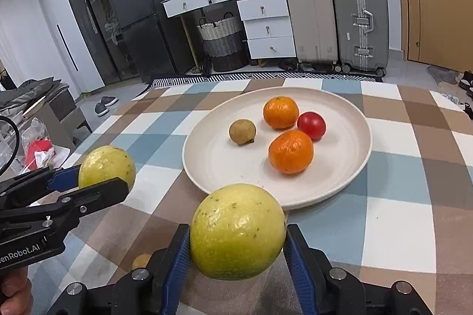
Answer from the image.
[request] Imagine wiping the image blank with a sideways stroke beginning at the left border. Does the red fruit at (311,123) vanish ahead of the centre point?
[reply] no
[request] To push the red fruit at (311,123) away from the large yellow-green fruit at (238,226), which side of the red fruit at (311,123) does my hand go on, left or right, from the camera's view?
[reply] left
